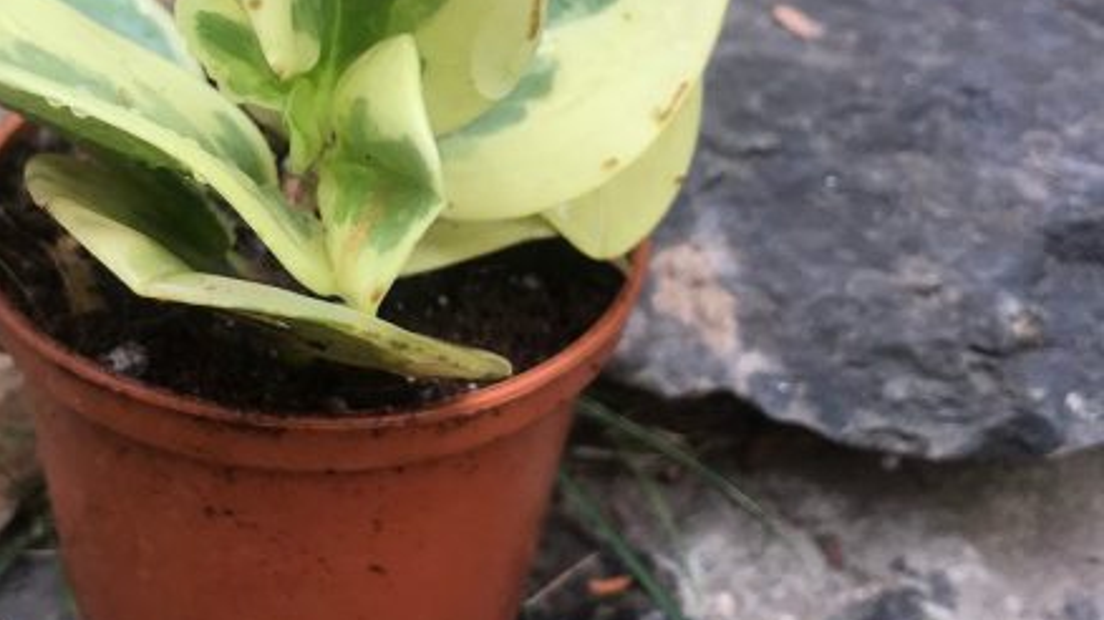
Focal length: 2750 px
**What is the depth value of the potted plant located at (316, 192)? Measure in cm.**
Approximately 35 cm.

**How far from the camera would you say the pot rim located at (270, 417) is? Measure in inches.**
Approximately 14 in.

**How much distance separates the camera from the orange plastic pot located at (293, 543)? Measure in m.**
Approximately 0.37 m.

